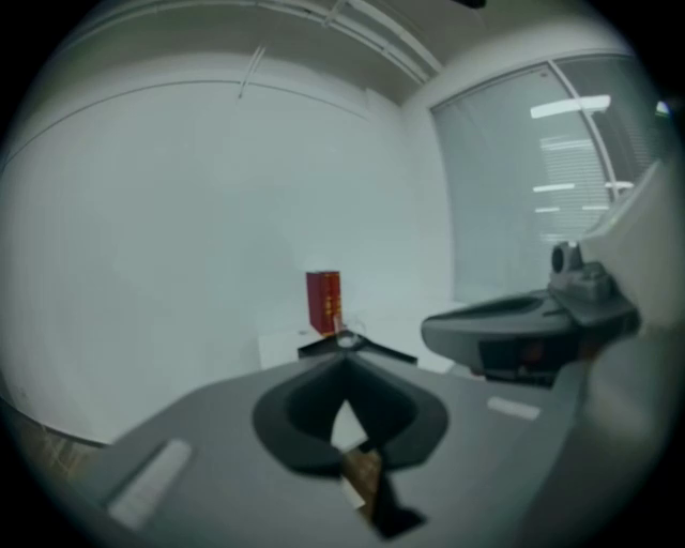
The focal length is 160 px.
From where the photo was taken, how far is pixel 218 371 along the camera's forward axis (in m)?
0.547

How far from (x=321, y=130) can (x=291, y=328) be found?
1096 millimetres

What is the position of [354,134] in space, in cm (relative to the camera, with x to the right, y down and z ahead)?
(7.0, -91.8, 86.0)

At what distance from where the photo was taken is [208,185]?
19.72 inches

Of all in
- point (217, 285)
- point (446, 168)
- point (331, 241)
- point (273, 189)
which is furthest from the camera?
point (446, 168)

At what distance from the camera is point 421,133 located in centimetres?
101.4

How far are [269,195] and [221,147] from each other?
332 mm

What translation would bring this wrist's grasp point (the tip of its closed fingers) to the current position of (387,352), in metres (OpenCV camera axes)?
(0.130, 0.194, 0.361)

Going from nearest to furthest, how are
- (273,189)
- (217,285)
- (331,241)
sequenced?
1. (217,285)
2. (273,189)
3. (331,241)

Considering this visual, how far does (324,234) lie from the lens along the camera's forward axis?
79.7cm

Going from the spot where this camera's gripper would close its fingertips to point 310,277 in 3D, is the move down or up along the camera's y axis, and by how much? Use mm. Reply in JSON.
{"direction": "up", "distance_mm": 39}

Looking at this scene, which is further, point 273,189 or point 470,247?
point 470,247

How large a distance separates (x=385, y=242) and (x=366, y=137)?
0.750 meters

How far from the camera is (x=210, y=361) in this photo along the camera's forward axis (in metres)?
0.530

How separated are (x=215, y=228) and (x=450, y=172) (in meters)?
1.438

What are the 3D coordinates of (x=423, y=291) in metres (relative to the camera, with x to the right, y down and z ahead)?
(0.634, 0.138, 1.215)

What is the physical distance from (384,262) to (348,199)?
45.0 centimetres

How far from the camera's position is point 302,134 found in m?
0.690

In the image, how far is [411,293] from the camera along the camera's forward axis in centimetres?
119.0

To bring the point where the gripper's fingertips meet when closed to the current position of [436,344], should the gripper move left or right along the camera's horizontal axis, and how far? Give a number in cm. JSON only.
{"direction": "right", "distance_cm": 6.2}

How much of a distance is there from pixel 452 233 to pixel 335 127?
1.031 meters

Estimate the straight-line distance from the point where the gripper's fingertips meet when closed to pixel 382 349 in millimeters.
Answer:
437

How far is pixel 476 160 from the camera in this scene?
750 mm

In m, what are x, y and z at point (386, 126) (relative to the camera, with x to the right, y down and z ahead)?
(0.345, -1.191, 1.010)

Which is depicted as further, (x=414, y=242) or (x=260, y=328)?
(x=414, y=242)

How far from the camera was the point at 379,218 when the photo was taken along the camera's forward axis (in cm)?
98.1
